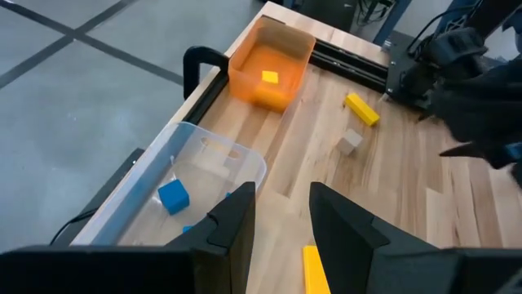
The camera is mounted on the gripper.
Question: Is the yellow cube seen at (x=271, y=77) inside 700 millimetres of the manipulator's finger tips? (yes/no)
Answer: yes

